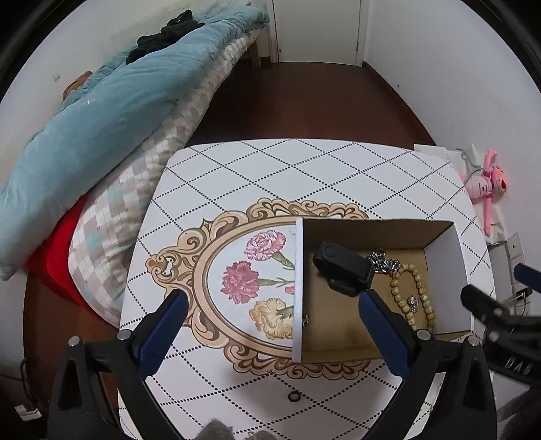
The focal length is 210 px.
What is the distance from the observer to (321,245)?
0.182m

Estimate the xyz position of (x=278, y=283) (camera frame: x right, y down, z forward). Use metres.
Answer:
(0.006, 0.059, 0.224)

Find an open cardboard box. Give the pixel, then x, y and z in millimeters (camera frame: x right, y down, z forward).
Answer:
[299, 290], at (20, 45, 149)

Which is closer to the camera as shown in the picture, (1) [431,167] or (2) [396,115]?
(1) [431,167]

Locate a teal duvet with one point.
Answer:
[101,118]

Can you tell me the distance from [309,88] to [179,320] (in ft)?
5.285

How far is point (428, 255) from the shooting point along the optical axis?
0.683 feet

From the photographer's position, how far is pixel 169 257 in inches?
9.73

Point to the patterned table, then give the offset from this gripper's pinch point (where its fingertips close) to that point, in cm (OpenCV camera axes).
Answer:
(270, 176), offset (-0.2, -11.2, 16.1)

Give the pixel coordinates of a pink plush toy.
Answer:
(490, 186)

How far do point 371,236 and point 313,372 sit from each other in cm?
15.4

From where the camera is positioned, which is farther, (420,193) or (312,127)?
(312,127)

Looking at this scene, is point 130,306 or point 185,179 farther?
point 185,179

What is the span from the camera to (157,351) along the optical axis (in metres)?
0.068

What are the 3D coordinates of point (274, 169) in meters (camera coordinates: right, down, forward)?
(0.003, -0.090, 0.298)

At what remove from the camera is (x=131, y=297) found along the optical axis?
0.732ft

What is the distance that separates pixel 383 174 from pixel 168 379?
0.410 m

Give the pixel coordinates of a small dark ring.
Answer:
(294, 396)

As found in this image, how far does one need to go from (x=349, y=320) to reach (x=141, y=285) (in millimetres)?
261

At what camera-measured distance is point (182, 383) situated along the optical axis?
17.4cm

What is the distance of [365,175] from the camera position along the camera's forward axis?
28.2cm

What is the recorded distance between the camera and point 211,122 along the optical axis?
1106 mm

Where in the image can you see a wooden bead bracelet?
(417, 294)
